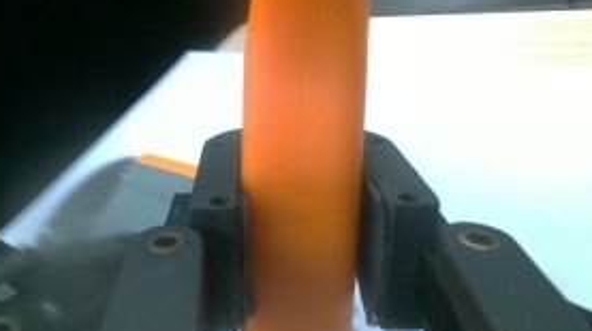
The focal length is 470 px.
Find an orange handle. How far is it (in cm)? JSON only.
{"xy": [304, 97], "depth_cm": 7.9}
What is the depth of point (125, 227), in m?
0.37
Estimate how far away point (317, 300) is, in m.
0.09
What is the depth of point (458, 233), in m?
0.07
